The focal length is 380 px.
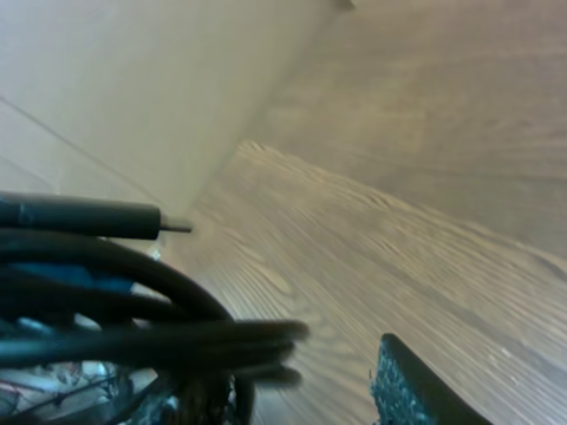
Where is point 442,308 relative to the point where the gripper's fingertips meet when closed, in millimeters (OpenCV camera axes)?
(135, 51, 234)

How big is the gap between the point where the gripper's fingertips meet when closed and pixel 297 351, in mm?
352

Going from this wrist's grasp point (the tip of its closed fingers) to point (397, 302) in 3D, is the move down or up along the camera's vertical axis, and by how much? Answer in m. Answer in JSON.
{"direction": "down", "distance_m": 0.053}

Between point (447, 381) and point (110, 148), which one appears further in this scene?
point (110, 148)

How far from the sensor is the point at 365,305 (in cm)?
39.1

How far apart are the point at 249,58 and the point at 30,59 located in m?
0.42

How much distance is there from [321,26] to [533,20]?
571 millimetres

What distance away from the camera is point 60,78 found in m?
0.73

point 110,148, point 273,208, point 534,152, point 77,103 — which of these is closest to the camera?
point 534,152

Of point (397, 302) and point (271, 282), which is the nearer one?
point (397, 302)

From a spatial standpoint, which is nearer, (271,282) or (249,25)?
(271,282)

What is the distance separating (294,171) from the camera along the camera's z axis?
64.4 centimetres

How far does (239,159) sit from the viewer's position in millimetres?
838

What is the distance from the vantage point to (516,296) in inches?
11.38

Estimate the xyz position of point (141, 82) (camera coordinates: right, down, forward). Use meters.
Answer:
(-0.288, -0.266, 0.796)

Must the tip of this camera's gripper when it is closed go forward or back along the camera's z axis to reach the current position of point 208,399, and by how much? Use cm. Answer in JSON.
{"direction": "back", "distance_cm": 2.1}

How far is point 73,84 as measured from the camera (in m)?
0.75

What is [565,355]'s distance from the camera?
0.811ft

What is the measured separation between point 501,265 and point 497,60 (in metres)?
0.27

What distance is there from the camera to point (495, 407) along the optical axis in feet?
0.86

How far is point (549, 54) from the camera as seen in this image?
15.30 inches

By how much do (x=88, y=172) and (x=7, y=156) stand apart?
132mm

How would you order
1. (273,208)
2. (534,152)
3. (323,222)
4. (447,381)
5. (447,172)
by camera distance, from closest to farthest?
(447,381) < (534,152) < (447,172) < (323,222) < (273,208)

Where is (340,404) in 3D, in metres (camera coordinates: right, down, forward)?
(0.054, 0.178, 0.351)

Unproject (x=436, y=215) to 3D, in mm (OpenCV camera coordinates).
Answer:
(158, 3, 386)

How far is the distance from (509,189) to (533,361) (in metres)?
0.15

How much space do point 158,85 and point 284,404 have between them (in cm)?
67.4
